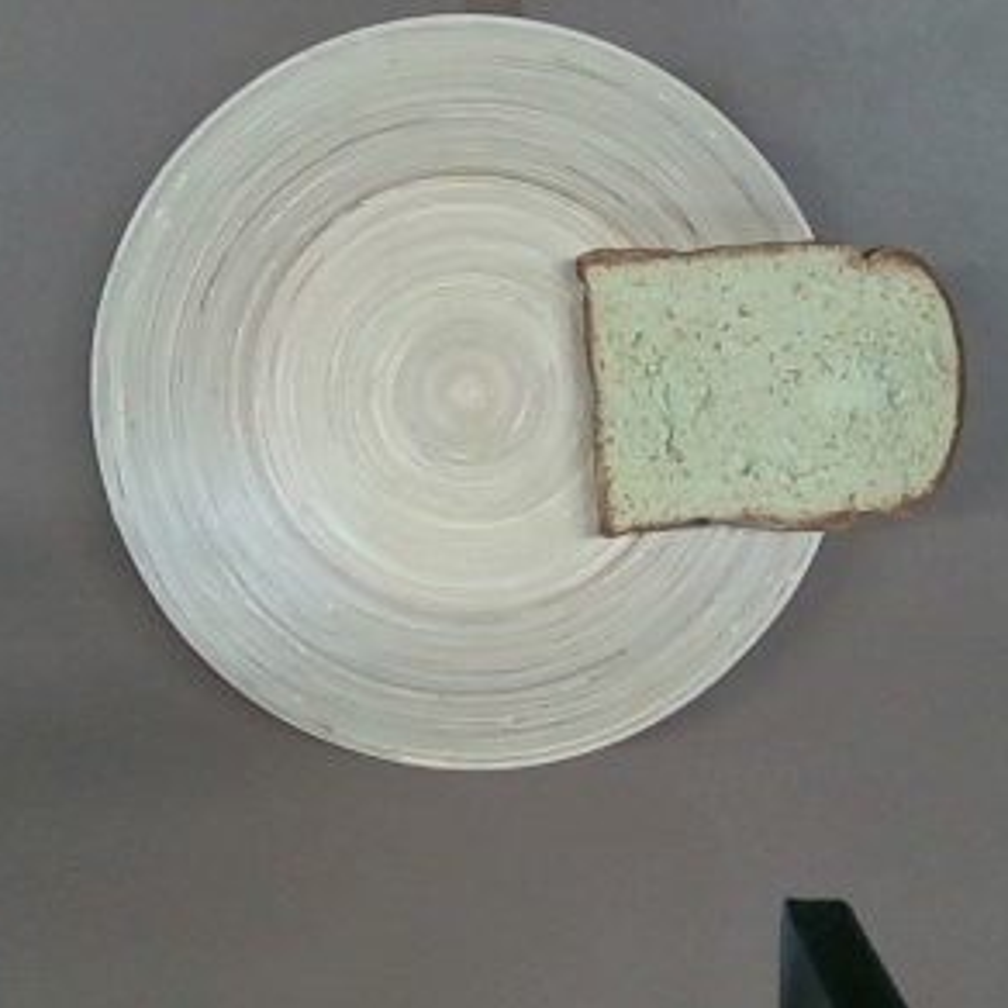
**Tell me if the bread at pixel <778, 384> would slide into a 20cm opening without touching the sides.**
yes

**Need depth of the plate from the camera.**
approximately 56.0cm

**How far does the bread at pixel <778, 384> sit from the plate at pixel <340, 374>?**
approximately 17.9cm

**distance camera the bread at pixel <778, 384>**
approximately 51.0cm

